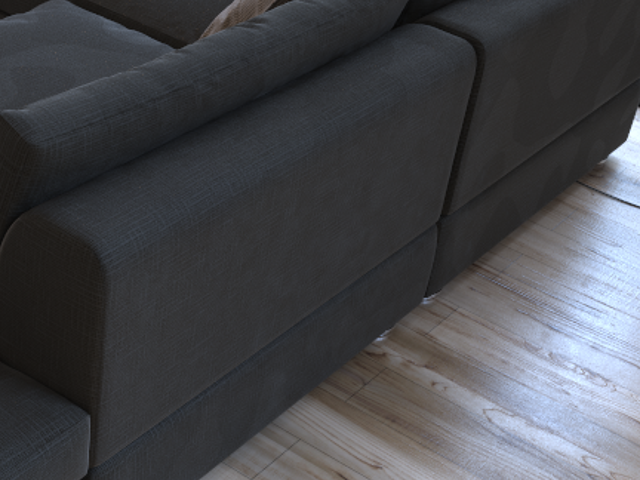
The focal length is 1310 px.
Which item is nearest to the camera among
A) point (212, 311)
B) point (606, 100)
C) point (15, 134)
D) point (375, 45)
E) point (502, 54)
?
point (15, 134)

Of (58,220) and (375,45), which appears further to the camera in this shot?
(375,45)

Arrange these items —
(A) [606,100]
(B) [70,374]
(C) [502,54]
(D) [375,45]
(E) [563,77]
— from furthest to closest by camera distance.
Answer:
1. (A) [606,100]
2. (E) [563,77]
3. (C) [502,54]
4. (D) [375,45]
5. (B) [70,374]

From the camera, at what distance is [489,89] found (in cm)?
239

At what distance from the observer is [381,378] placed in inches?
95.0

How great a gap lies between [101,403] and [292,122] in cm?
51

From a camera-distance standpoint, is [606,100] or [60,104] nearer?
[60,104]

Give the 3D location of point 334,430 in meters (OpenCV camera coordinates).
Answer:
(0.02, 0.33, 2.27)

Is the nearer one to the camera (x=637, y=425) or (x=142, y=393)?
(x=142, y=393)

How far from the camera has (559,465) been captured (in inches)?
89.8

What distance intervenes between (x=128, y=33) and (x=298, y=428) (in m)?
0.91

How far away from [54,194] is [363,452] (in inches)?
31.6

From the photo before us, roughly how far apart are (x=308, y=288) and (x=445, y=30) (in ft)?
1.82

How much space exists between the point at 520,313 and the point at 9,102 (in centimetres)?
109

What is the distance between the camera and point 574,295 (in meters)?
2.75

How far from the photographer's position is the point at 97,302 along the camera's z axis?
1621mm

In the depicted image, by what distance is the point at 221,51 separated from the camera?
6.20ft

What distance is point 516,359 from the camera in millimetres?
2528

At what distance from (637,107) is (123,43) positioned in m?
1.34

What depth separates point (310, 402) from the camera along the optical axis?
232 cm

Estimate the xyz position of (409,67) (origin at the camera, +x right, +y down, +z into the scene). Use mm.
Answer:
(145, -280, 2168)

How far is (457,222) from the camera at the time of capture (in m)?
2.54

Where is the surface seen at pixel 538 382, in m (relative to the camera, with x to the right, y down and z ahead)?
(0.41, 0.27, 2.47)
